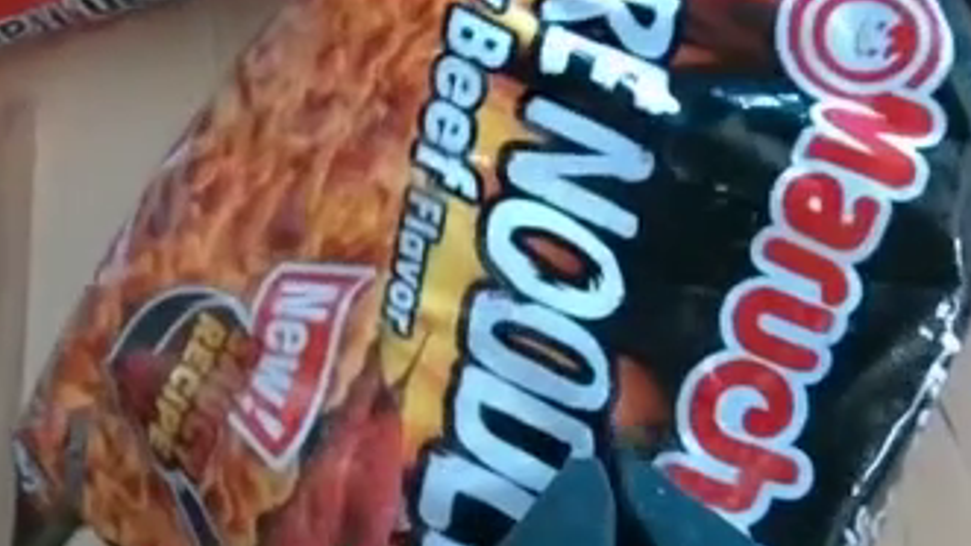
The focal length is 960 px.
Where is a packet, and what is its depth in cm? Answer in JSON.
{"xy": [585, 201], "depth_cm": 11.7}
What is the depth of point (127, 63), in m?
0.191
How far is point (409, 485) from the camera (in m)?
0.112
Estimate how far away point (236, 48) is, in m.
0.188
